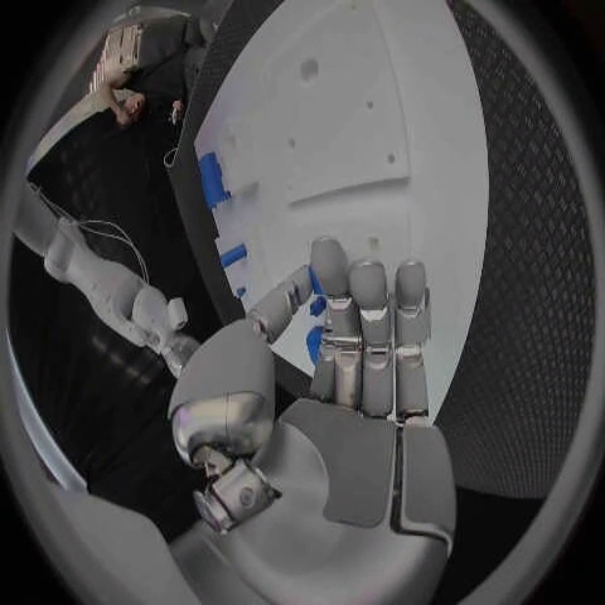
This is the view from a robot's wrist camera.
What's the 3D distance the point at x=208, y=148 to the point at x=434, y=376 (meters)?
About 0.38 meters.
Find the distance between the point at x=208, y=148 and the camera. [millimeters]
About 205 millimeters.
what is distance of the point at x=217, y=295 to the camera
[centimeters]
About 53 centimeters.
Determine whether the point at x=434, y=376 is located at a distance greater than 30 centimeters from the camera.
No.
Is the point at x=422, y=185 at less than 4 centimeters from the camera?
No.
